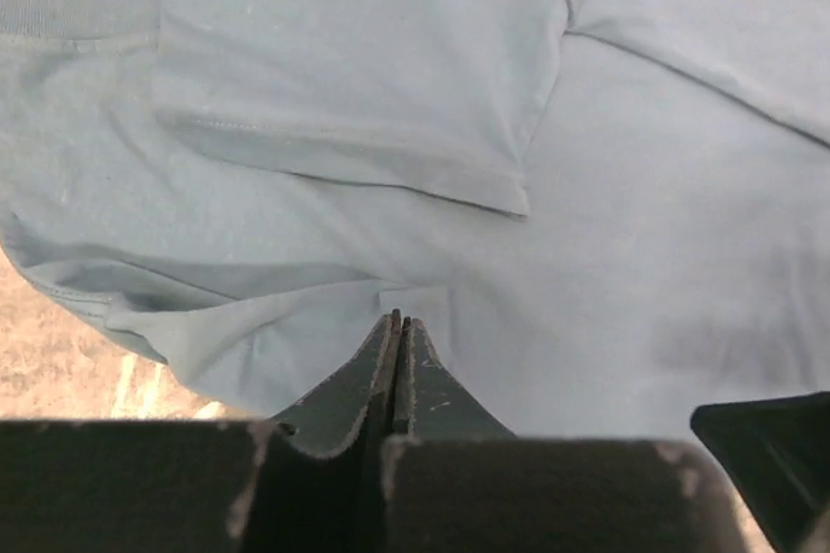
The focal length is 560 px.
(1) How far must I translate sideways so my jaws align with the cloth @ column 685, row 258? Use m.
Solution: right 0.165 m
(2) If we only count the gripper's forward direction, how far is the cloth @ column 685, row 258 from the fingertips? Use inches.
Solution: about 5.5 in
